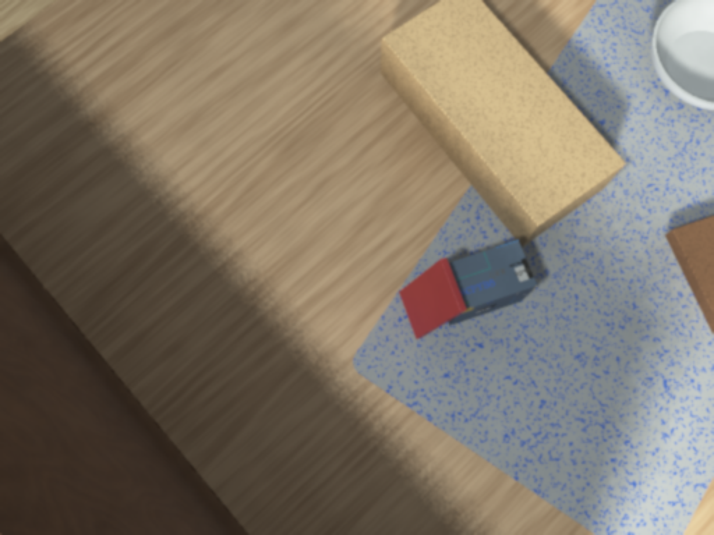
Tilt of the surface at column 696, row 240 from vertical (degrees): 90
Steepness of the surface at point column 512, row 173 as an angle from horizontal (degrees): 0
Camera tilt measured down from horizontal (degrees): 75
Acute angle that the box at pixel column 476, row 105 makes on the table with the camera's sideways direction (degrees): 54
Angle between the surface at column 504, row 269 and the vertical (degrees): 90
